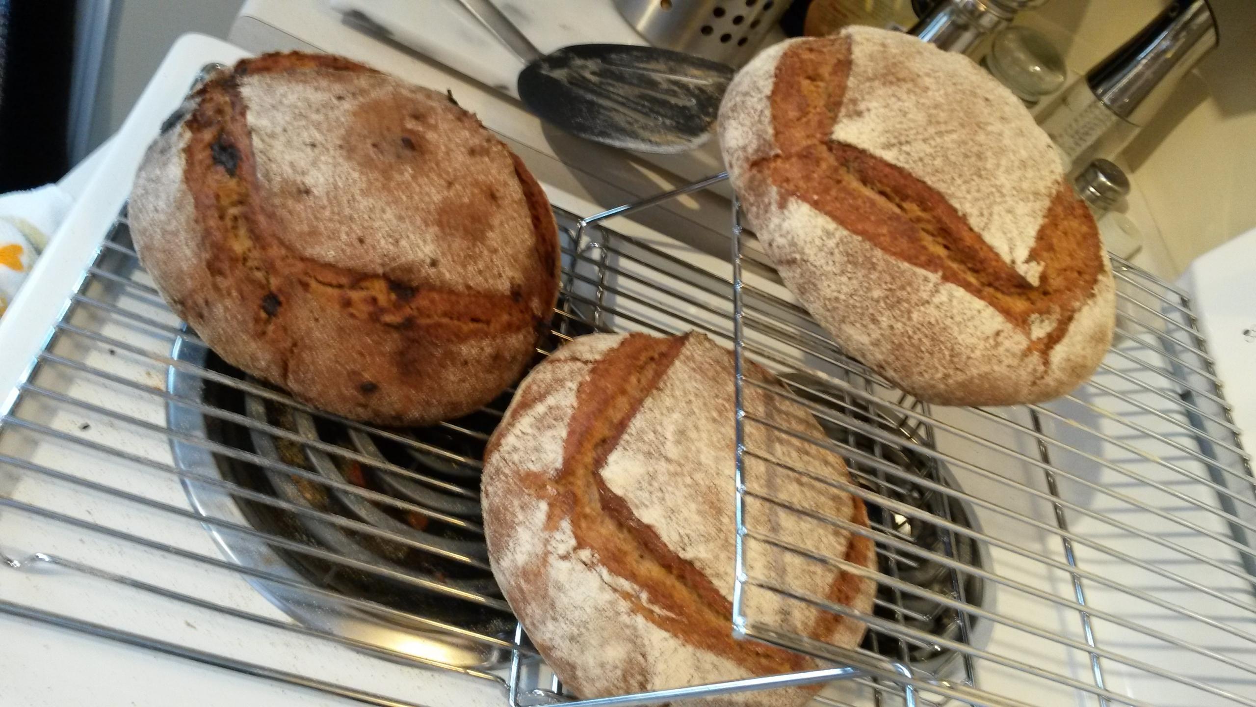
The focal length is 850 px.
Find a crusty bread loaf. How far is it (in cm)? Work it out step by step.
Pixel: (348, 239)
Edges: (156, 141), (536, 334)
Apparent size = √((536 − 156)² + (334 − 141)²) = 426 px
True size ≈ 22.0 cm
Distance = focal length × true size ÷ apparent size = 850 × 22.0 ÷ 426 = 43.9 cm
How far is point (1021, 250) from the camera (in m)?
0.438
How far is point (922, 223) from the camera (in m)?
0.437
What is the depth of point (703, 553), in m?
0.410
